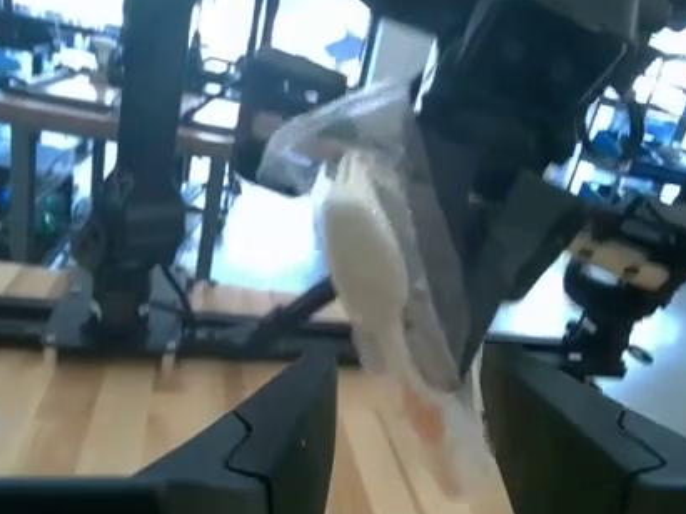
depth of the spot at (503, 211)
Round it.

7 inches.

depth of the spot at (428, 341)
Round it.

6 inches.

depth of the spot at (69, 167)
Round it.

98 inches.

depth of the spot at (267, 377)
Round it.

22 inches.

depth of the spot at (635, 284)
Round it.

8 inches.

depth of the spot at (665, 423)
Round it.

95 inches.

